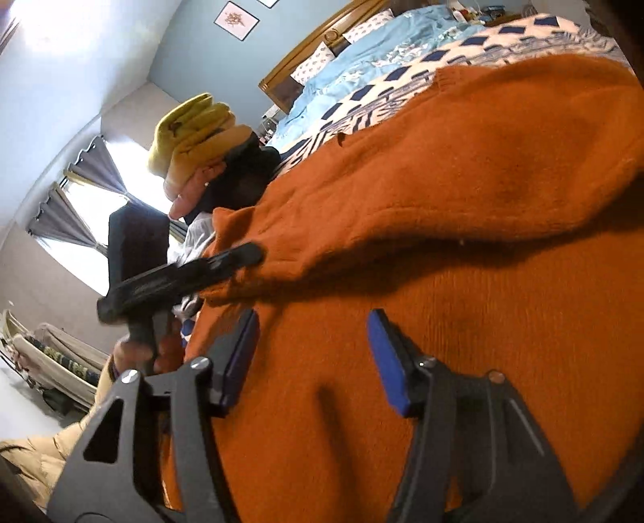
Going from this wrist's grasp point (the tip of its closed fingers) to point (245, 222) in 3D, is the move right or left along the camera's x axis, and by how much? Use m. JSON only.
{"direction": "left", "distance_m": 0.094}

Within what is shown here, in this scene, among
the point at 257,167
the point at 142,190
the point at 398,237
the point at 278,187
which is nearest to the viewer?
the point at 398,237

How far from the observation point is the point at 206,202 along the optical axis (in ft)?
1.52

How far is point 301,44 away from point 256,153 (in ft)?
6.19

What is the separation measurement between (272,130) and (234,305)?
98.08 inches

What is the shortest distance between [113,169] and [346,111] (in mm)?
2789

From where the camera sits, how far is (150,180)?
220.5cm

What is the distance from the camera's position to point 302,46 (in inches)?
61.63

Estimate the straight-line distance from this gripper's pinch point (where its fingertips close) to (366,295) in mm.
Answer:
32

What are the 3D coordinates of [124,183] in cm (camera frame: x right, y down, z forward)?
(-202.0, -73.9, 203.2)

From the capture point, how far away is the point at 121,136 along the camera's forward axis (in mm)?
1911

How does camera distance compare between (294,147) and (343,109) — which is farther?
(294,147)

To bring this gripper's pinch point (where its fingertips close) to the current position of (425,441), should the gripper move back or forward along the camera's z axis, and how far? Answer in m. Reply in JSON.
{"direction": "back", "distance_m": 0.088}

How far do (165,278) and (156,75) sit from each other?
3.41 m

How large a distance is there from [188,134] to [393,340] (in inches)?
19.78

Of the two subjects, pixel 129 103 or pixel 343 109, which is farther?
pixel 129 103

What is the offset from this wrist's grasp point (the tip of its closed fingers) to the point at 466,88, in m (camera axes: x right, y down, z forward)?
(0.122, -0.167, 0.007)

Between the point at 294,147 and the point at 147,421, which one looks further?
the point at 294,147

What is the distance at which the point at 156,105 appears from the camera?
2.16m

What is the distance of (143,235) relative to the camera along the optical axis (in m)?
0.19

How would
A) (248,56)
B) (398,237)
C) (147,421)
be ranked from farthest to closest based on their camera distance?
1. (248,56)
2. (398,237)
3. (147,421)

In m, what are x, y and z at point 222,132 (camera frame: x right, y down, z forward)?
(-0.188, -0.252, 0.453)

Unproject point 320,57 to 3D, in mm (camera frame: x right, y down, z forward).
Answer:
(67, -1529, 1506)

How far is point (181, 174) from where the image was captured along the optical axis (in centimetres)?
43.6

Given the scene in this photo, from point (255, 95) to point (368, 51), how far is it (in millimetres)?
1557

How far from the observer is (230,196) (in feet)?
1.52

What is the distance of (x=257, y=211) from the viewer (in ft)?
1.10
